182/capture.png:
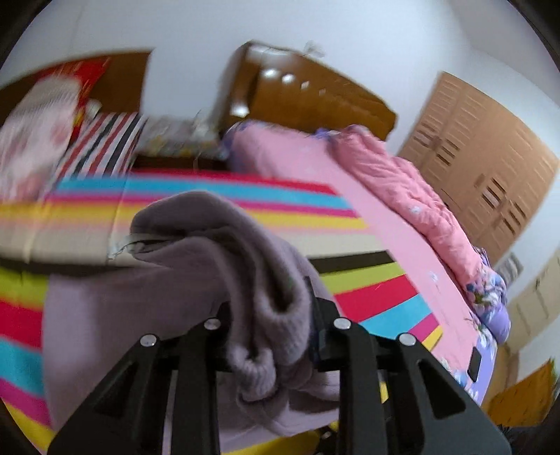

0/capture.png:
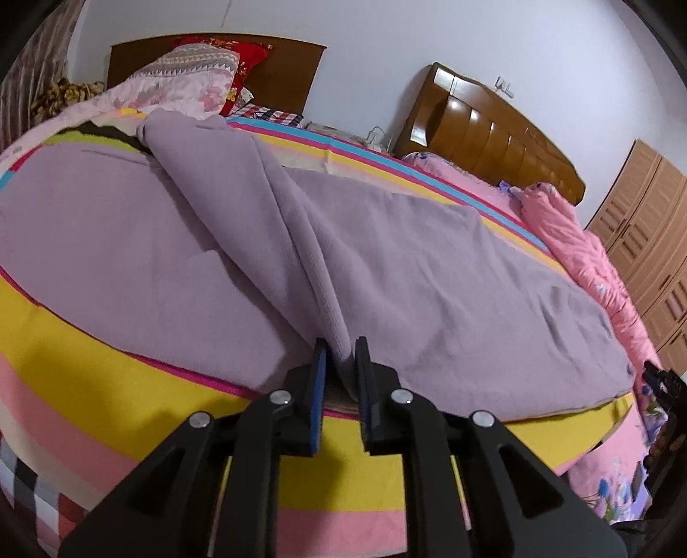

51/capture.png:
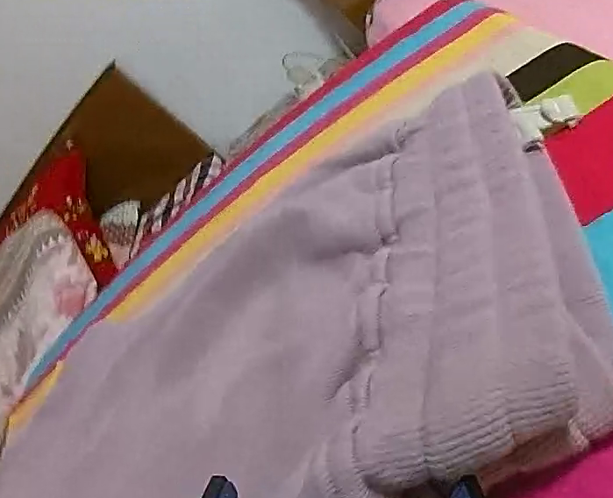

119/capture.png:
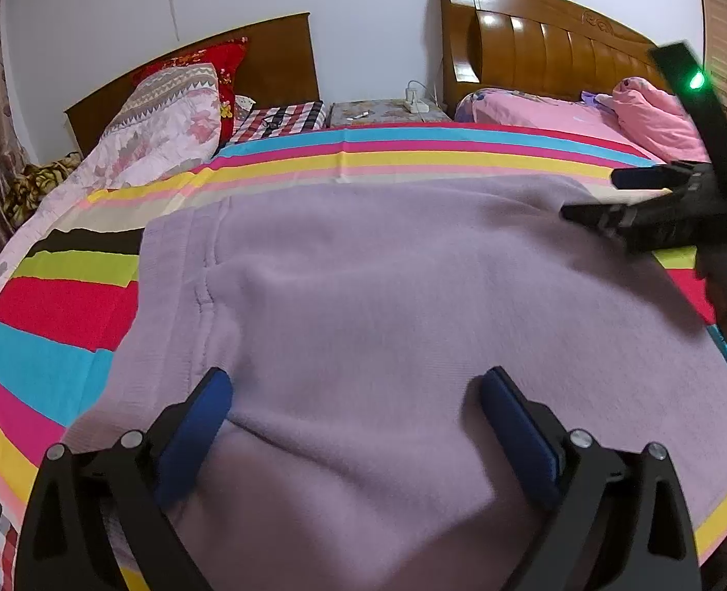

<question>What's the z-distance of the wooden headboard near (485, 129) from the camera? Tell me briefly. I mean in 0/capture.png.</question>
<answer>Estimated at 128 cm.</answer>
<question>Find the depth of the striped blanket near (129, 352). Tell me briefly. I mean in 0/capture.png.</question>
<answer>Depth: 10 cm.</answer>
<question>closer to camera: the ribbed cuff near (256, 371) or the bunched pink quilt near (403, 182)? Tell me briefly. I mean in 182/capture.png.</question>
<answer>The ribbed cuff, by the look of it.</answer>
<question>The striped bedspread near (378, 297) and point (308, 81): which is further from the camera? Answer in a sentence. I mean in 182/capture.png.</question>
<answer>Point (308, 81) is further away.</answer>
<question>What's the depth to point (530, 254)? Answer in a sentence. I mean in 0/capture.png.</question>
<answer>That's 42 cm.</answer>
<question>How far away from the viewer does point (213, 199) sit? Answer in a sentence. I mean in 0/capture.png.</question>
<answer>Its depth is about 16 cm.</answer>
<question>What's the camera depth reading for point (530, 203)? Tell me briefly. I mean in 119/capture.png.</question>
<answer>Roughly 19 cm from the viewpoint.</answer>
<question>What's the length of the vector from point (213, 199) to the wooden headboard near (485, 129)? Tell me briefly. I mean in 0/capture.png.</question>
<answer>~174 cm</answer>
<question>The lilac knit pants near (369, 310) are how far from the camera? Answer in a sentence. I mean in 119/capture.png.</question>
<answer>The camera is 12 cm from the lilac knit pants near (369, 310).</answer>
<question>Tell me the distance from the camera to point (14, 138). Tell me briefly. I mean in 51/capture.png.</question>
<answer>174 cm.</answer>
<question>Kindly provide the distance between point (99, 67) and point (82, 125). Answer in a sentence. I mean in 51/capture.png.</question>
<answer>That's roughly 21 cm.</answer>
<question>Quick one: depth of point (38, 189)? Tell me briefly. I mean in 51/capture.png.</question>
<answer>168 cm or so.</answer>
